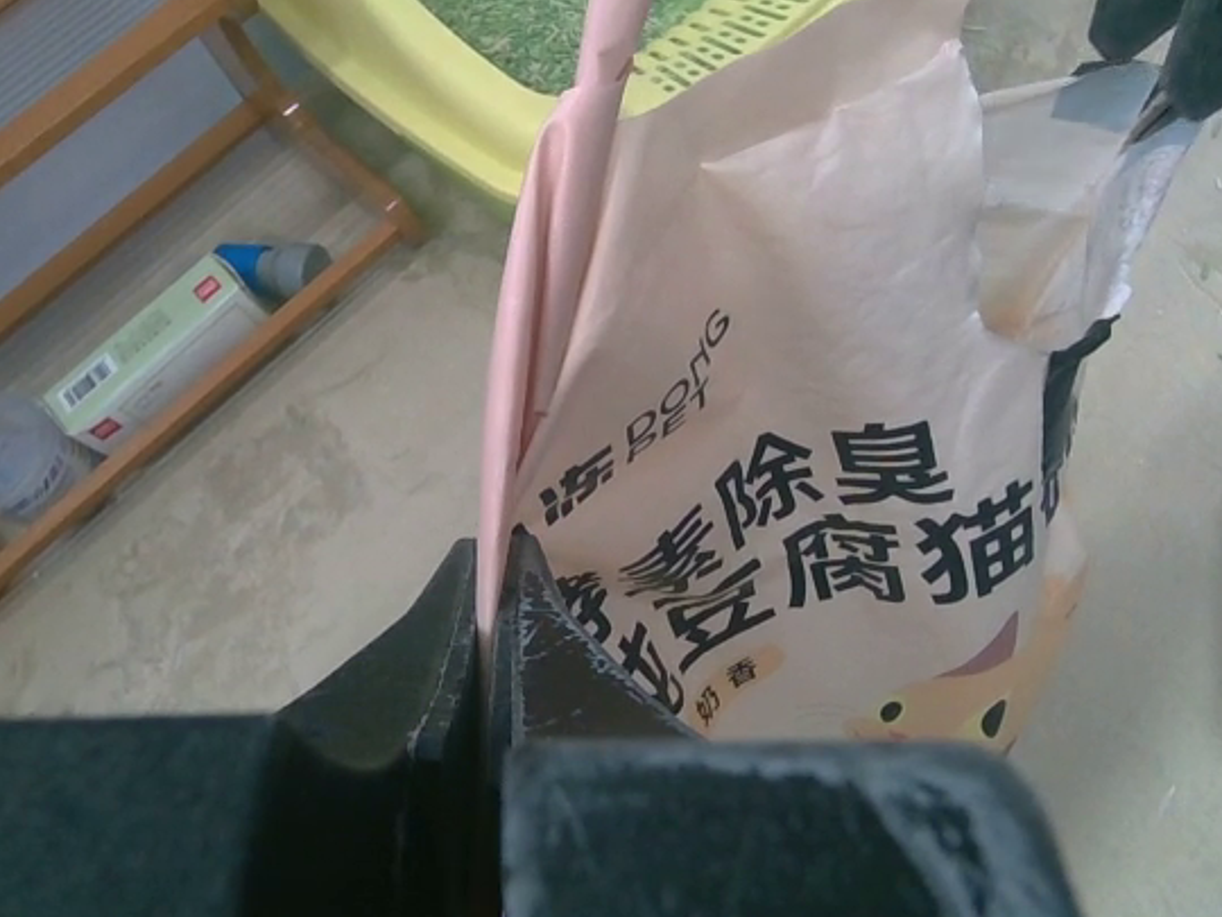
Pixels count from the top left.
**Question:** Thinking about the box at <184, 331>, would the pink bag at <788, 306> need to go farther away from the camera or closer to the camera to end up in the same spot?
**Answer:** farther

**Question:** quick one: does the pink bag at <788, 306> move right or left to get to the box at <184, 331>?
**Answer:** left

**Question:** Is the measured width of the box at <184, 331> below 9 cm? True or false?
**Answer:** true

